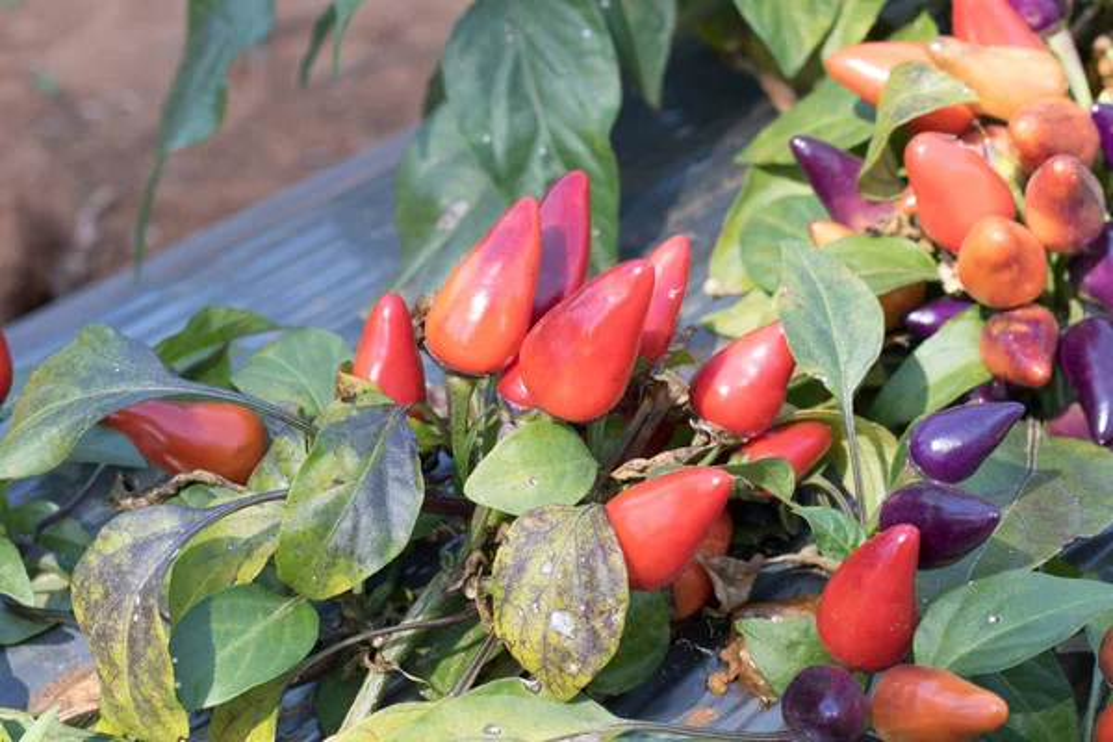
**Estimate the camera's range to the green leaf at [351, 503]. Measure in m.**
0.405

**How far off is the diseased leaf with brown spots at [561, 594] from whoever took this picture (m)?**
0.391

**what is distance of the red chili pepper at [488, 295] to the camera
Measure in m.**
0.417

